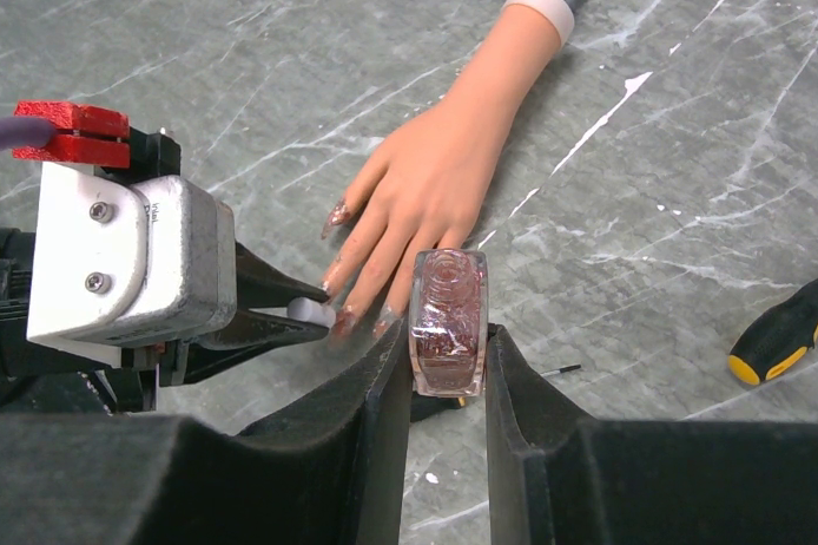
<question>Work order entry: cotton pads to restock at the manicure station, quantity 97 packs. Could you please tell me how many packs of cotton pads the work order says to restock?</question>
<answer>The work order says to restock 97 packs of cotton pads.</answer>
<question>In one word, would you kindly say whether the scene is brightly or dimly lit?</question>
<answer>Brightly</answer>
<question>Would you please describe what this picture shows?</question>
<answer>A gripper holds a small glass bottle above a grey marbled surface, near a mannequin hand, a second robotic gripper holding a small pale cylinder, and a black and yellow handle.</answer>
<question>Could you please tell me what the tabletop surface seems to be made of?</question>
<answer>Grey marble or a marble-look material</answer>
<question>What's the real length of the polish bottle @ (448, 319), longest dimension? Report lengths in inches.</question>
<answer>1.7</answer>
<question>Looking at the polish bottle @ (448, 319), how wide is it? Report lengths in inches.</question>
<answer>0.8</answer>
